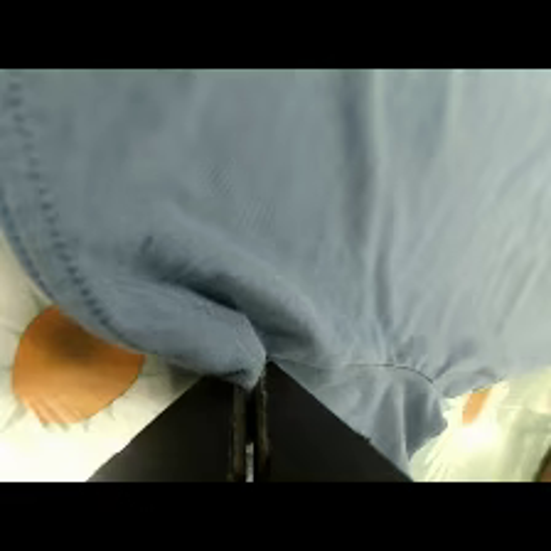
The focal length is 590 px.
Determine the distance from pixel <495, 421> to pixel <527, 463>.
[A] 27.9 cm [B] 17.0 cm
B
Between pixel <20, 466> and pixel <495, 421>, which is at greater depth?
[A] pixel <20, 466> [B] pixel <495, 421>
B
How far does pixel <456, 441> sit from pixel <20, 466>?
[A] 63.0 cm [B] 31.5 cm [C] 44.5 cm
B
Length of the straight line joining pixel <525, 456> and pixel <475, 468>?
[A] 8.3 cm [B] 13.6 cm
B
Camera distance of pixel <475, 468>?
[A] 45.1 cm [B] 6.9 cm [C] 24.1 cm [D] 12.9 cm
A
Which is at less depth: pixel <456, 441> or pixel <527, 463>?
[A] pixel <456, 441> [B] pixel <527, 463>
A
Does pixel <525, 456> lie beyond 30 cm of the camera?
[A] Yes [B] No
A
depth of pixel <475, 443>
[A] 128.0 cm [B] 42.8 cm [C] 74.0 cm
B
